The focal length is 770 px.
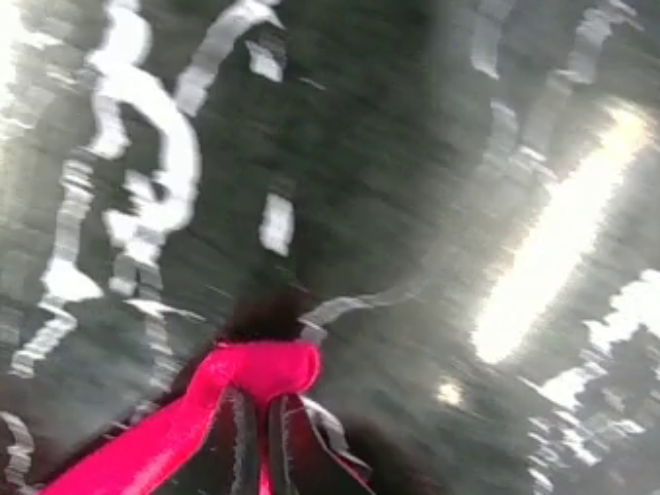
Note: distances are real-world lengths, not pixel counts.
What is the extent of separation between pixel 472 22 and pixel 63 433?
0.358ft

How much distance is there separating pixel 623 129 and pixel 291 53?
0.055 meters

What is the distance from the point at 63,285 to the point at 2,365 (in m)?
0.023

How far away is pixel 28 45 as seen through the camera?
0.116 meters

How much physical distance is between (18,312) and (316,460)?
0.222ft

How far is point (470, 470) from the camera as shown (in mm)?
162

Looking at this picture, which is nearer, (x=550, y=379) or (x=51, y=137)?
(x=51, y=137)

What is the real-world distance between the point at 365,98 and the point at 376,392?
0.193 ft

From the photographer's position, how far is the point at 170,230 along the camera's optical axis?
0.132 meters

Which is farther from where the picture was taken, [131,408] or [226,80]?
[131,408]

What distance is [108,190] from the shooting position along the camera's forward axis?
0.419ft

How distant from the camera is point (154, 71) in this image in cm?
11.9

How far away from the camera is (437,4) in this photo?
0.118m

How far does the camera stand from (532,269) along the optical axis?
140 mm

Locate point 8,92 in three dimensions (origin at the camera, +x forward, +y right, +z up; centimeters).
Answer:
(11.9, -5.1, 2.4)

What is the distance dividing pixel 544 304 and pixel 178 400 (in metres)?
0.072

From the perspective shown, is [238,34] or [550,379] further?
[550,379]

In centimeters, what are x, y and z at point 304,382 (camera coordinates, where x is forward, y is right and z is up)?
(14.4, -0.5, -2.6)

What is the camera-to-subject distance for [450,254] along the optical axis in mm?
137

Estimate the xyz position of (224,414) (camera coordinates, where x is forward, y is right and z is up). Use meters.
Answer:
(0.124, -0.017, -0.028)

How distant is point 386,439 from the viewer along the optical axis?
15.6 cm
